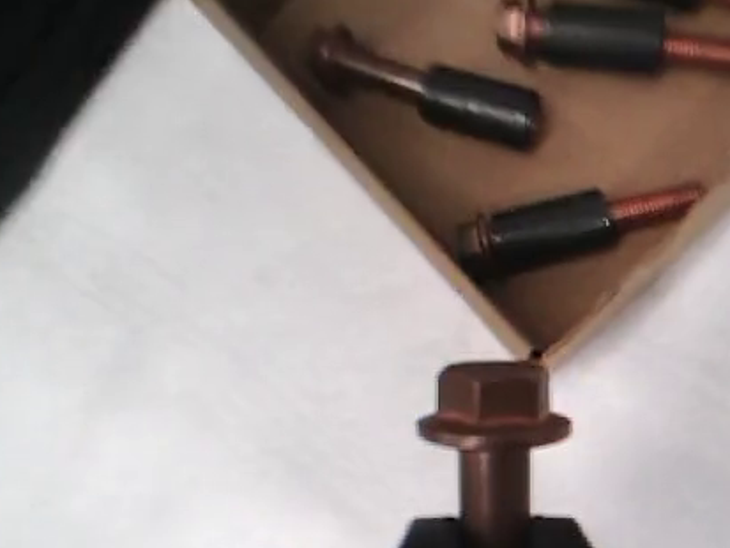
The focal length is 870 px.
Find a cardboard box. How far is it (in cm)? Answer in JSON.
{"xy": [626, 135], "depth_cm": 32.1}
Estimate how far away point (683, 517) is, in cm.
30.7
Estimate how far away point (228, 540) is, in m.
0.329
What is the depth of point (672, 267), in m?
0.316
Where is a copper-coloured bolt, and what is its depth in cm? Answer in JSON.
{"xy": [559, 32], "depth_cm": 31.6}
